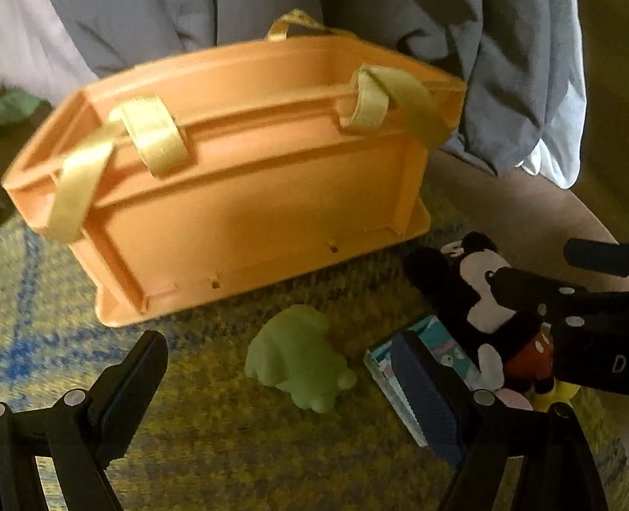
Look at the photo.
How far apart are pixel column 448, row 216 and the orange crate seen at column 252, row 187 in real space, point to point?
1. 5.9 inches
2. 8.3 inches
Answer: 2. 8.3 inches
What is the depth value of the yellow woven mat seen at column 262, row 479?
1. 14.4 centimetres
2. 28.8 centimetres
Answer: 1. 14.4 centimetres
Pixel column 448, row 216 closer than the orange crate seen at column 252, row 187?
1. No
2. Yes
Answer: 1. No
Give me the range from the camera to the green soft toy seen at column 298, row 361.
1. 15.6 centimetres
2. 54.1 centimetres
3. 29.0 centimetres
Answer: 1. 15.6 centimetres
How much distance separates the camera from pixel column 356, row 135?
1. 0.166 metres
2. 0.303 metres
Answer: 1. 0.166 metres
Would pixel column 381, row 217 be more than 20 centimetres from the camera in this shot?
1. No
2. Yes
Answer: 2. Yes
